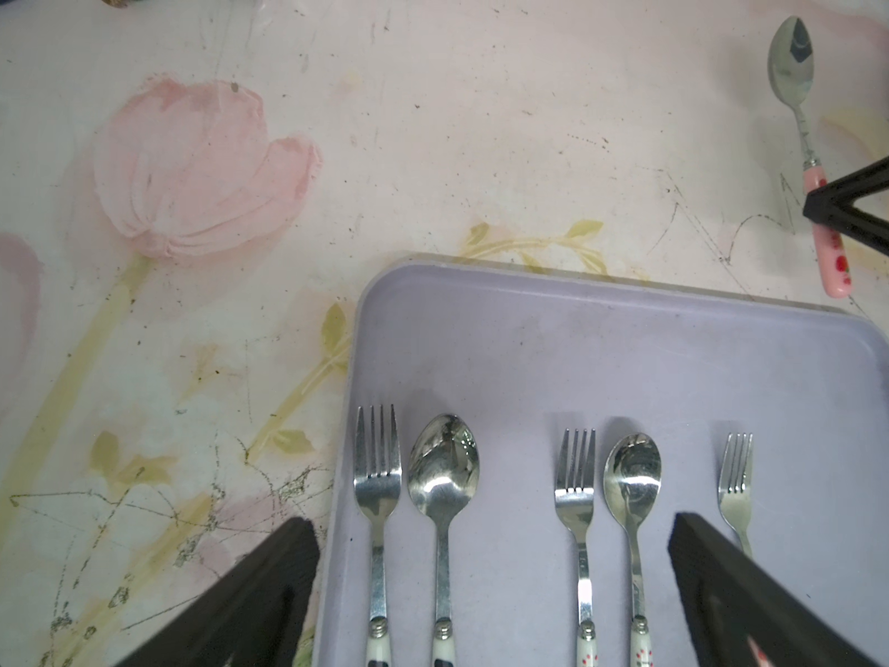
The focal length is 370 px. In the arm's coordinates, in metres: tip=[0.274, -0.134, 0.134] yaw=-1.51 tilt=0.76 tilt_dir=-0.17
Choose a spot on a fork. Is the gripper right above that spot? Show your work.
Fork: pixel (375, 457)
Going straight down, the gripper lands at: (453, 486)
Error right in the image ≈ -0.039 m
Error up in the image ≈ 0.013 m
Image right, in the arm's axes = (cos(yaw), sin(yaw)) = (cos(-1.51), sin(-1.51)) = (0.061, -0.998)
Image up, in the arm's axes = (-sin(yaw), cos(yaw)) = (0.998, 0.061)
Move = error right × image right + error up × image up = -0.039 × (0.061, -0.998) + 0.013 × (0.998, 0.061) = (0.011, 0.040) m
Target = tip + move = (0.274, -0.134) + (0.011, 0.040) = (0.285, -0.094) m
Length of the move = √(0.011² + 0.040²) = 0.041 m
Lined up (within 0.02 m)? 0.041 ≥ 0.02, so no
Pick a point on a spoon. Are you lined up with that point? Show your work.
Spoon: pixel (442, 480)
Going straight down, the gripper lands at: (453, 486)
Error right in the image ≈ -0.005 m
Error up in the image ≈ 0.002 m
Image right, in the arm's axes = (cos(yaw), sin(yaw)) = (cos(-1.51), sin(-1.51)) = (0.061, -0.998)
Image up, in the arm's axes = (-sin(yaw), cos(yaw)) = (0.998, 0.061)
Move = error right × image right + error up × image up = -0.005 × (0.061, -0.998) + 0.002 × (0.998, 0.061) = (0.002, 0.005) m
Target = tip + move = (0.274, -0.134) + (0.002, 0.005) = (0.276, -0.129) m
Length of the move = √(0.002² + 0.005²) = 0.005 m
Lined up (within 0.02 m)? 0.005 < 0.02, so yes
